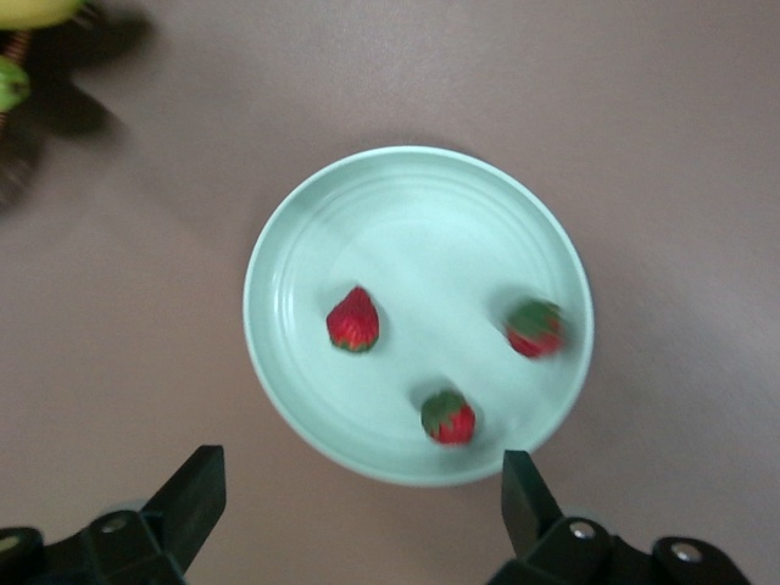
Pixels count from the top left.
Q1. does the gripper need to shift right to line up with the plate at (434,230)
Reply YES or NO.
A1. YES

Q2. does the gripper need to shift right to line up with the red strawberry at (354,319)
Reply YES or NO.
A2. NO

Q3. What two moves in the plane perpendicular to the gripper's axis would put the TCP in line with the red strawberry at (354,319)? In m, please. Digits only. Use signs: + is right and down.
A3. (-0.013, -0.040)

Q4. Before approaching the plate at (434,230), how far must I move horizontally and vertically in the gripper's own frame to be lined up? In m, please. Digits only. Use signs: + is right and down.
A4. (0.033, -0.091)

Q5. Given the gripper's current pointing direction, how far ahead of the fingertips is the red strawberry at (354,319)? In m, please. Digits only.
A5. 0.111

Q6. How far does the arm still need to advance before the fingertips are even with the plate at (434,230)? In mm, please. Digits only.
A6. 116

